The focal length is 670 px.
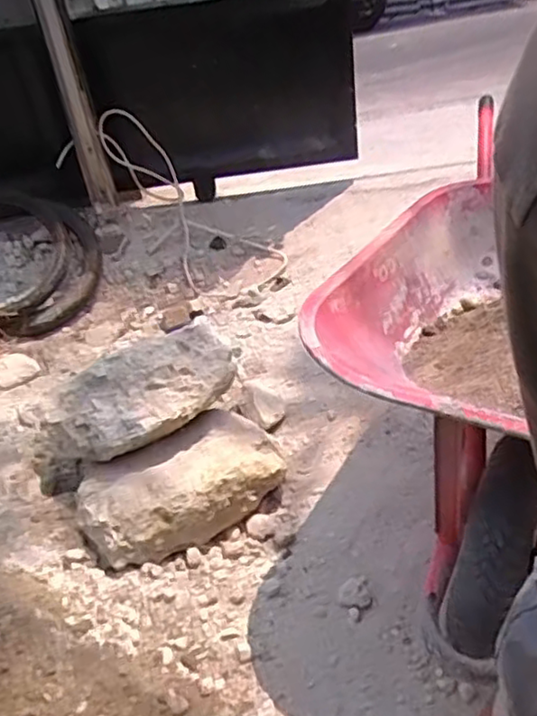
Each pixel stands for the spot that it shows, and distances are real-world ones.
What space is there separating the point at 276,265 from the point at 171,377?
3.160 ft

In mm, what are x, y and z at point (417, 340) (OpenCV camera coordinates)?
(259, -30, 1161)

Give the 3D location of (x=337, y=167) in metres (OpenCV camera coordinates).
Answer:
(0.249, -0.691, 2.401)

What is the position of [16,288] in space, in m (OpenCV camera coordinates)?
(-0.836, -0.232, 2.211)

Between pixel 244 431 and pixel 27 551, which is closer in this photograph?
pixel 27 551

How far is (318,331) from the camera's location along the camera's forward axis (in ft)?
3.06

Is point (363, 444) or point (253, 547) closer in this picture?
point (253, 547)

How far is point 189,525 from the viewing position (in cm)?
124.6

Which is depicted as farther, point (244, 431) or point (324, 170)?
point (324, 170)

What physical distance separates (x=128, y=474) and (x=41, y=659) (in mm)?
340

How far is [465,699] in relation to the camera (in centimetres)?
103.1

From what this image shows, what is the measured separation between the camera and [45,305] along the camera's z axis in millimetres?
2075

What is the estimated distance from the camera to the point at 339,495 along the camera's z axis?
137.8cm

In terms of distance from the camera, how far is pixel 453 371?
96.3 cm

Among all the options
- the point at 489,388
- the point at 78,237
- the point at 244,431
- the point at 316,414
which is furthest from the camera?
the point at 78,237

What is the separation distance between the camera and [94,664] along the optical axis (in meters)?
1.07

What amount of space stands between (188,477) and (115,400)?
20.0 cm

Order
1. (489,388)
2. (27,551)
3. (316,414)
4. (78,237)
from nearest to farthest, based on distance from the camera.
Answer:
(489,388)
(27,551)
(316,414)
(78,237)

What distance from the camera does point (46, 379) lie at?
1894 mm

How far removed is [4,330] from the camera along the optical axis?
199.7 cm

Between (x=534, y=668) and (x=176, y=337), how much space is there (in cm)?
92.0

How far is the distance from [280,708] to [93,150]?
1763mm

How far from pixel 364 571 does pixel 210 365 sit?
484 mm
